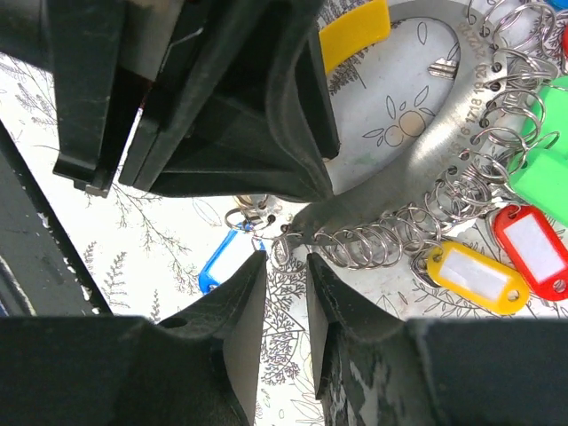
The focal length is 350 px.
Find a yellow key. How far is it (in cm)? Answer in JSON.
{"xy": [482, 280], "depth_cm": 16.2}
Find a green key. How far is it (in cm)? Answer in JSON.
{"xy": [539, 181], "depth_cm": 14.6}
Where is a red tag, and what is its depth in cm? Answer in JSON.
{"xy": [533, 246], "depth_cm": 15.6}
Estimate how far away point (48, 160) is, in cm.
20.0
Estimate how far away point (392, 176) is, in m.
0.167
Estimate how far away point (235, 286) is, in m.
0.102
